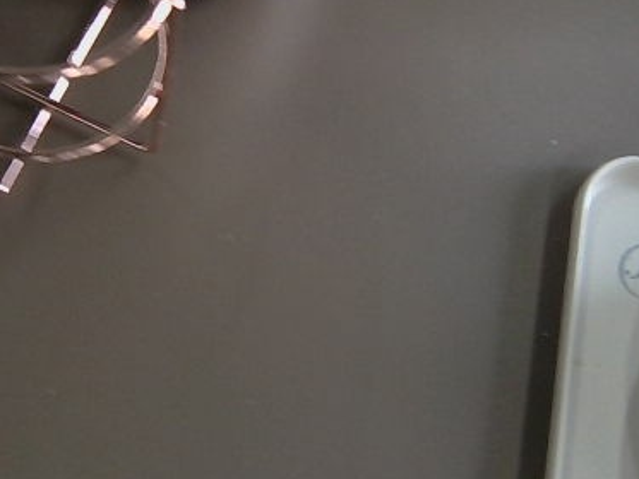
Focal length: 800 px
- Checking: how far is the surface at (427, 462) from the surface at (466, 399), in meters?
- About 0.031 m
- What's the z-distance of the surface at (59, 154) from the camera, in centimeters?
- About 31.1 cm
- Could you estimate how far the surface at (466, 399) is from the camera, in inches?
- About 13.2 in
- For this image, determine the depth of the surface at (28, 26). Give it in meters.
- About 0.322 m
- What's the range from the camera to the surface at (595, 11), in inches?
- About 15.8 in
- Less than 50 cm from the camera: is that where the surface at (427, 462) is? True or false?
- True
